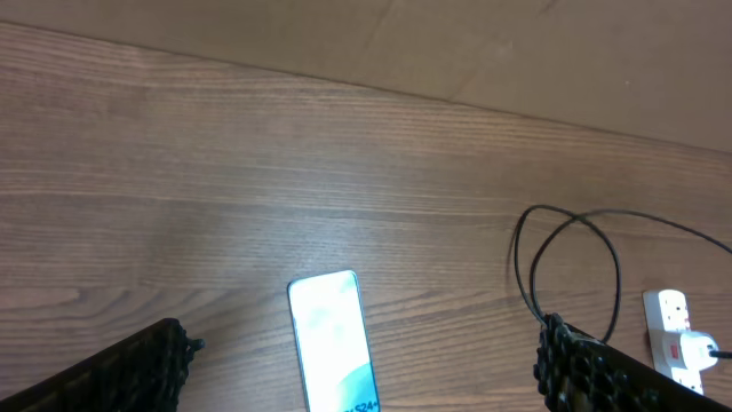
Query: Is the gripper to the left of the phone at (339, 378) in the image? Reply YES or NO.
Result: NO.
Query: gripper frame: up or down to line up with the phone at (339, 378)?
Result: Down.
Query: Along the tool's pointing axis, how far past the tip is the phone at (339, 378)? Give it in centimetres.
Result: 20 centimetres.
